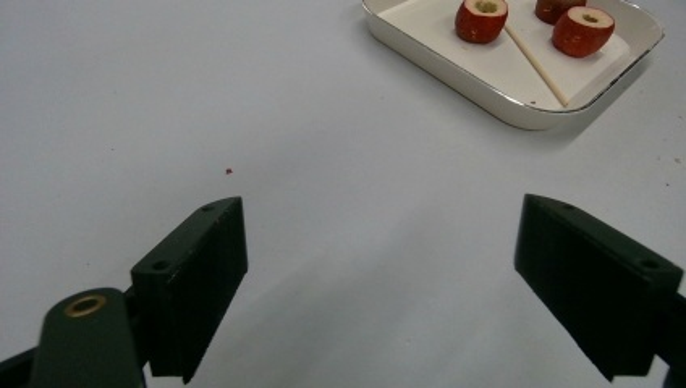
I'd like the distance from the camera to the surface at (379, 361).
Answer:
The camera is 0.117 m from the surface at (379, 361).
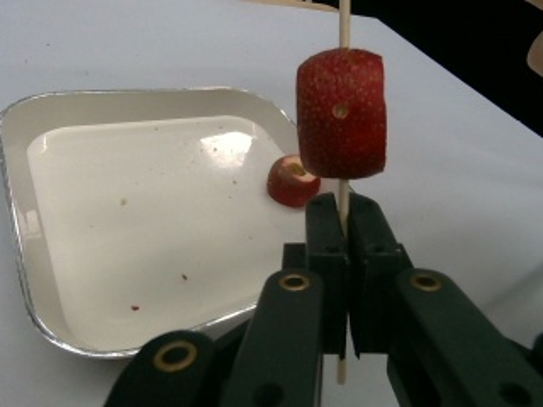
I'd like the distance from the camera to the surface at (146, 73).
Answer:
The camera is 0.271 m from the surface at (146, 73).
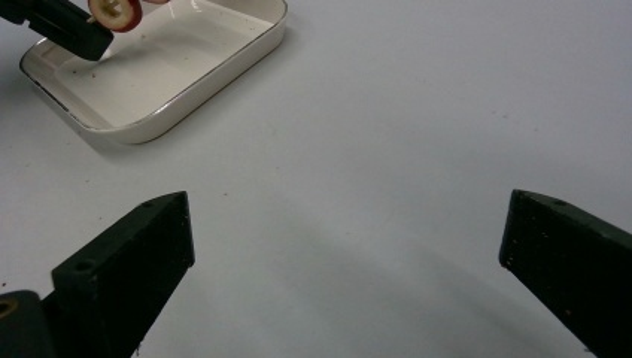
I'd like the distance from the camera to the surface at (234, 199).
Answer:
The camera is 0.153 m from the surface at (234, 199).
